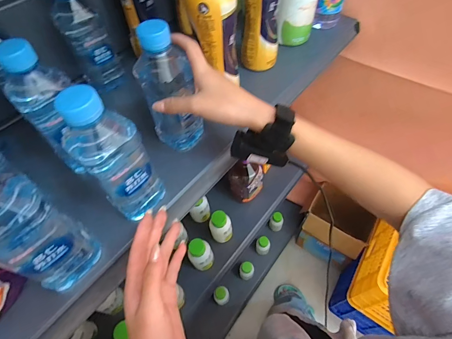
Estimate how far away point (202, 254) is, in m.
0.706
